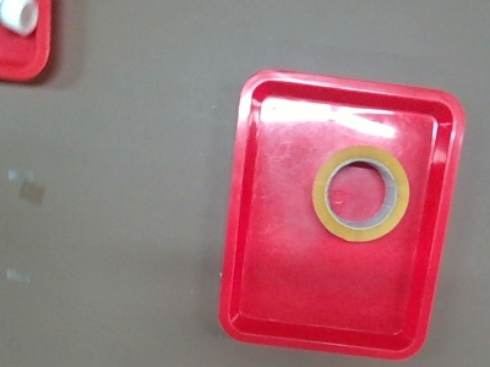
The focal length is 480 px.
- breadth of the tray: 26.5 centimetres.
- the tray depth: 61.5 centimetres.
